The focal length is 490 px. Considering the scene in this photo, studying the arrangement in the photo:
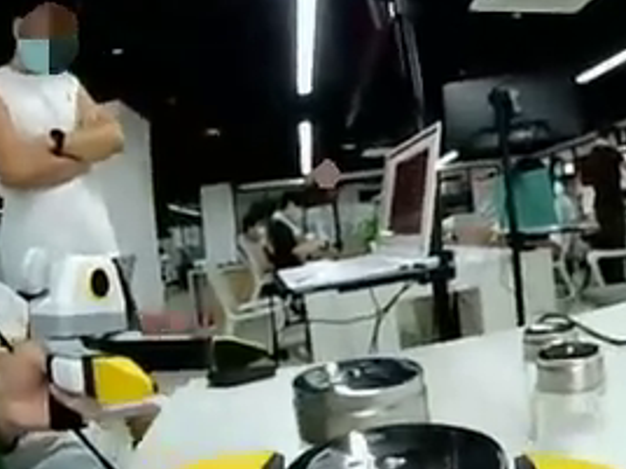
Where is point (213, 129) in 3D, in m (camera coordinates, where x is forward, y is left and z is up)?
(5.437, 1.145, 1.176)

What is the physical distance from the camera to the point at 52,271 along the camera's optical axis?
0.356 m

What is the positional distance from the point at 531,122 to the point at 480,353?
165.8 centimetres

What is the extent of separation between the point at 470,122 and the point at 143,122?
301.1 cm

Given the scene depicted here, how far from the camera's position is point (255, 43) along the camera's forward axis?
3924mm

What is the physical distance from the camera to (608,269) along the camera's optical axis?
276.2 centimetres

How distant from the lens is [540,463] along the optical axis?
89 mm

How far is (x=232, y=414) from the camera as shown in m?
0.519

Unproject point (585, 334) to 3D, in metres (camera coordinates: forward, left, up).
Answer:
(0.614, -0.382, -0.146)

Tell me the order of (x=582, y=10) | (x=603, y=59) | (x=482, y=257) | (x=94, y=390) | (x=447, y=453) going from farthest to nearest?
(x=603, y=59)
(x=582, y=10)
(x=482, y=257)
(x=94, y=390)
(x=447, y=453)

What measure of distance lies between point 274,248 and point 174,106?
2410mm

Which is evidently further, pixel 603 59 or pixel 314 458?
pixel 603 59

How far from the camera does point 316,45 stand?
3.796 m

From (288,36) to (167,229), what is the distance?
8.314ft

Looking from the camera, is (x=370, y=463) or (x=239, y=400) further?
(x=239, y=400)

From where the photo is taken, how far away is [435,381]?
1.777 ft

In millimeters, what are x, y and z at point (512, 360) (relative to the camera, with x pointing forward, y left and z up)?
(567, -246, -160)

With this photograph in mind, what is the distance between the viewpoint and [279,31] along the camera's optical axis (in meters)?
3.759

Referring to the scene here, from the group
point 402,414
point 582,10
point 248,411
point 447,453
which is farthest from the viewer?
point 582,10

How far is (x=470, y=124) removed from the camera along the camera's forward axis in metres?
2.048

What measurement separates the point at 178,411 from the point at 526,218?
1.679m

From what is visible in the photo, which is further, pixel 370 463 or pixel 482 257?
pixel 482 257

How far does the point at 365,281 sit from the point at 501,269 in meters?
1.397
